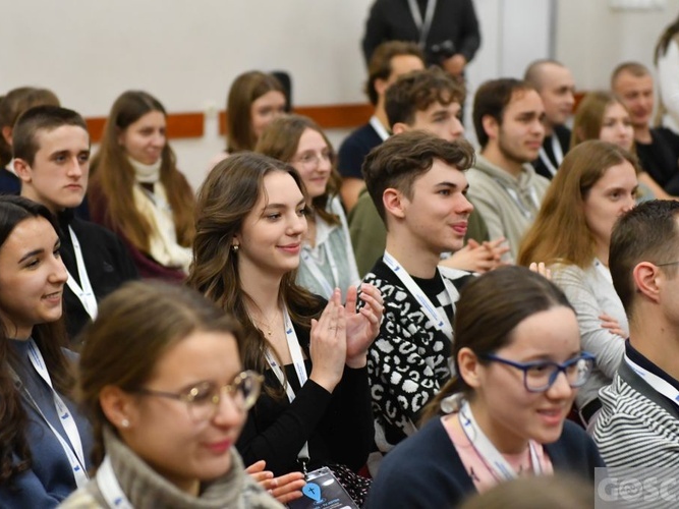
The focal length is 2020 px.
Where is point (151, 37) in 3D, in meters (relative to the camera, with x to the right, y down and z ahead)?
(-1.20, -1.38, 12.88)

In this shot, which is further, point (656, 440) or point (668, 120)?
point (668, 120)

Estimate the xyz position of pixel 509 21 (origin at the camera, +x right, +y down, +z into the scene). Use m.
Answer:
(1.39, -1.91, 16.57)

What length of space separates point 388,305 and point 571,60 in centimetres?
1193

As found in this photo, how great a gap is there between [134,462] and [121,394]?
0.13 metres

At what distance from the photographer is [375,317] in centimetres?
522

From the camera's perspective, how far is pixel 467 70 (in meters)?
16.4

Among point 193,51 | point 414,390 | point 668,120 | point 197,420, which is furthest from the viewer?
point 668,120

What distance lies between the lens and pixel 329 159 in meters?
8.41

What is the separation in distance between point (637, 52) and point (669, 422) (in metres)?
13.3

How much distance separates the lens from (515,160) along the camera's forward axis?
9.07 meters

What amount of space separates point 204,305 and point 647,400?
63.6 inches

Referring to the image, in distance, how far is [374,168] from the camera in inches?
247

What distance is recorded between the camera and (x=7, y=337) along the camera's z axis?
4964 millimetres

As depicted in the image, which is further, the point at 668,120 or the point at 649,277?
the point at 668,120

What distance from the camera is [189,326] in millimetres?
3343

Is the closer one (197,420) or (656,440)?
(197,420)

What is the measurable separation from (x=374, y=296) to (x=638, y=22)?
41.9 ft

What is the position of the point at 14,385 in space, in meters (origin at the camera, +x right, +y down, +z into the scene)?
(-0.77, 0.31, 4.80)

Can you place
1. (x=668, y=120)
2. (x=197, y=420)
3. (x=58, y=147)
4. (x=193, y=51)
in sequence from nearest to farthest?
(x=197, y=420) → (x=58, y=147) → (x=193, y=51) → (x=668, y=120)

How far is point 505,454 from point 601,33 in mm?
13988

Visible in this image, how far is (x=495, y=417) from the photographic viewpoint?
12.5 ft

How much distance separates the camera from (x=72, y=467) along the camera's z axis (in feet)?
16.0
